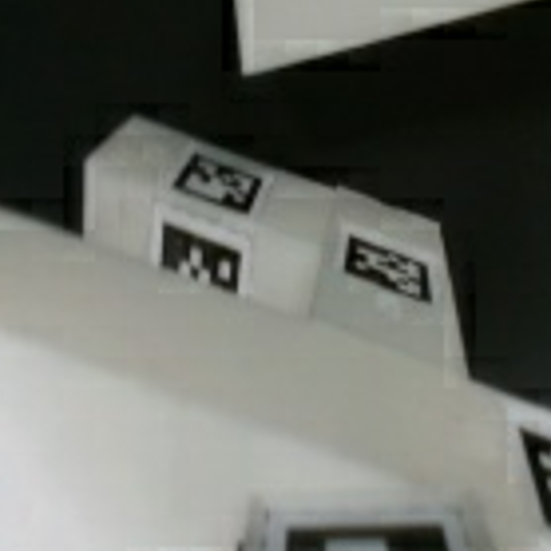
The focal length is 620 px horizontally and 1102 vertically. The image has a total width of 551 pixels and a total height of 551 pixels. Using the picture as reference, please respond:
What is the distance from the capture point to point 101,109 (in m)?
0.189

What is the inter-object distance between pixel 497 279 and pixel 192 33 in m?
0.096

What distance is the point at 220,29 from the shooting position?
0.179 m

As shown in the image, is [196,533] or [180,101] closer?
[196,533]

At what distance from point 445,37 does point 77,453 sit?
117 millimetres

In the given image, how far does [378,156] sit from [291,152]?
25mm

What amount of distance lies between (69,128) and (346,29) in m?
0.092

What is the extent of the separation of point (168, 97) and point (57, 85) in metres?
0.034

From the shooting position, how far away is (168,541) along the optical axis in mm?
90

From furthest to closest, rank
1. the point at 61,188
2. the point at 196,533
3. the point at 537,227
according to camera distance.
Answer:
the point at 61,188, the point at 537,227, the point at 196,533

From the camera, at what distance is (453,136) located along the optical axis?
172mm

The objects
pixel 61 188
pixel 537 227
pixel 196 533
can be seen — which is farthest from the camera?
pixel 61 188

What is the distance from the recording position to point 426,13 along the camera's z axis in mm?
139

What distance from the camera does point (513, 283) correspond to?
175 mm

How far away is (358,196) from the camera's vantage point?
157 mm

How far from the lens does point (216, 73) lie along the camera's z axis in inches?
7.14

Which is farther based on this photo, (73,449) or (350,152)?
(350,152)

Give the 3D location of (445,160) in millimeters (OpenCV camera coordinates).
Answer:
(48, -18, 174)

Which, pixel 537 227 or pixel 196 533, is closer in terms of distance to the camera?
pixel 196 533

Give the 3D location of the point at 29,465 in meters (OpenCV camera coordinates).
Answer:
(-0.038, 0.017, 0.100)

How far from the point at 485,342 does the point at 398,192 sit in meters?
0.036

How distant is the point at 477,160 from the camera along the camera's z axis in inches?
6.78

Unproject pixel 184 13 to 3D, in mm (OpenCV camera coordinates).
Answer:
(-26, -42, 181)
